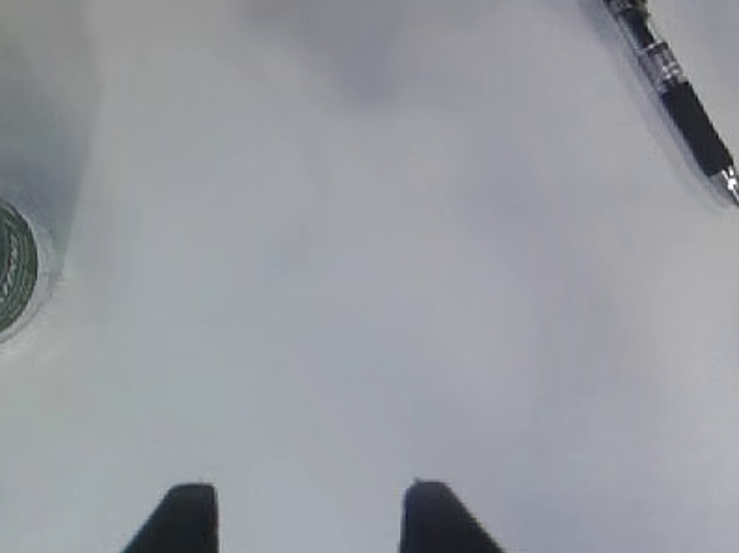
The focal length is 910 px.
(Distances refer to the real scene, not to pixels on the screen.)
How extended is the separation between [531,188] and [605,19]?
3.06 inches

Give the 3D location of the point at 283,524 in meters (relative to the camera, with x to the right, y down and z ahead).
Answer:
(-0.033, 0.096, 0.353)

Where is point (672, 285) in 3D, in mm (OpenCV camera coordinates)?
(121, 4, 381)

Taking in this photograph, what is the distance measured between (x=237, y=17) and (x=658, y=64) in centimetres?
17.1

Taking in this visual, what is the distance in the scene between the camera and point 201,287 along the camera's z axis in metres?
0.362

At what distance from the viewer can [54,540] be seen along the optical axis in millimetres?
344

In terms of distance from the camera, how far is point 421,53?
38.3 centimetres

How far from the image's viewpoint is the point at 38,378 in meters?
0.351

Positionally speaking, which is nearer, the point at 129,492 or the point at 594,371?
the point at 129,492

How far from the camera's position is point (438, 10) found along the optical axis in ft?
1.268

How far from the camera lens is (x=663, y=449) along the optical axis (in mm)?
372

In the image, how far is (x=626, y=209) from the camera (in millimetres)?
383

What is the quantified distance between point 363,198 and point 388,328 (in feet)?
0.176

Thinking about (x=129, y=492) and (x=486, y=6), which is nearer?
(x=129, y=492)

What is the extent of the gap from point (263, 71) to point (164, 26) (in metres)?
0.044

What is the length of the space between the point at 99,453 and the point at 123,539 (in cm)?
3.4

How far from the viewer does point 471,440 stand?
0.364 meters

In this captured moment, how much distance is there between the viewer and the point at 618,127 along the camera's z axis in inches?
15.25

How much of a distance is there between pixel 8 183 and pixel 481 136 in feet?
0.629

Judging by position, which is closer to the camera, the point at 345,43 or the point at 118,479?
the point at 118,479

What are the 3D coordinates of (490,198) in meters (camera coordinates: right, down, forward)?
(0.049, -0.031, 0.378)
